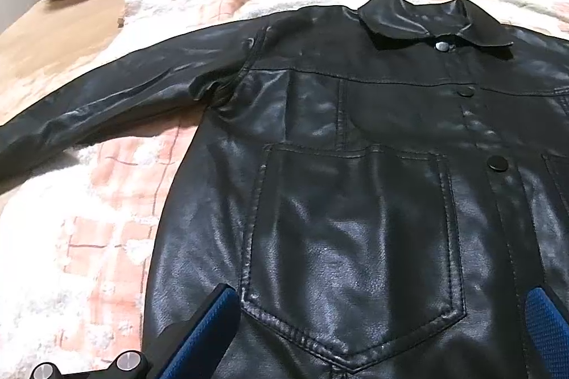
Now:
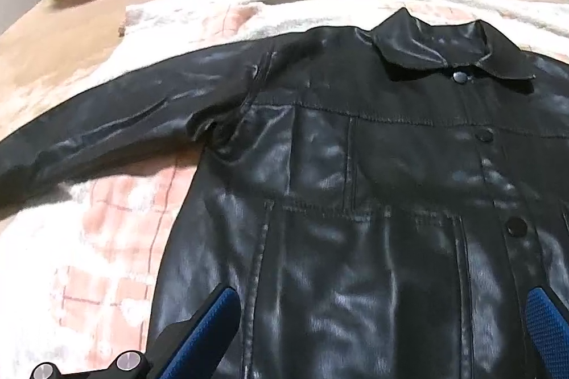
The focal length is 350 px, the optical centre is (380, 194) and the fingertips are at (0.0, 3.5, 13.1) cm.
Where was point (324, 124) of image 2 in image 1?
[316, 85]
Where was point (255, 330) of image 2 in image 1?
[253, 253]
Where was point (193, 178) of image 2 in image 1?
[195, 135]
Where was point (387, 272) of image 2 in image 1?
[376, 197]
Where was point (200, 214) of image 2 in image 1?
[203, 157]
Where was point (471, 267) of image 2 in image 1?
[456, 196]
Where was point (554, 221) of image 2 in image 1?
[536, 163]
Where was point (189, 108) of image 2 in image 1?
[191, 75]
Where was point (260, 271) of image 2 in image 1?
[259, 202]
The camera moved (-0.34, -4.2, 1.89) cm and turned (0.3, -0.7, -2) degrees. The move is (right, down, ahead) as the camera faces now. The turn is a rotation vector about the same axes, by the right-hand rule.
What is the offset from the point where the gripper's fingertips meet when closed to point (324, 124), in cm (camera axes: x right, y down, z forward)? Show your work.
Match in image 1: (316, 85)
Lens distortion: too large to triangulate
Estimated depth ~ 28.8 cm
Right of the camera ~ -4.8 cm
Down from the camera ~ -5.9 cm
From the fingertips = (right, down, depth) - fingertips = (-4.8, -5.9, 28.8) - (0.0, 3.5, 13.1) = (-4.8, -9.4, 15.7) cm
Between the fingers? no
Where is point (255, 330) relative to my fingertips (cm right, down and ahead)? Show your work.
Match in image 1: (253, 253)
Lens distortion: too large to triangulate
Estimated depth ~ 17.5 cm
Right of the camera ~ -6.9 cm
Down from the camera ~ 7.6 cm
From the fingertips = (right, down, depth) - fingertips = (-6.9, 7.6, 17.5) - (0.0, 3.5, 13.1) = (-6.9, 4.1, 4.4) cm
Between the fingers? no
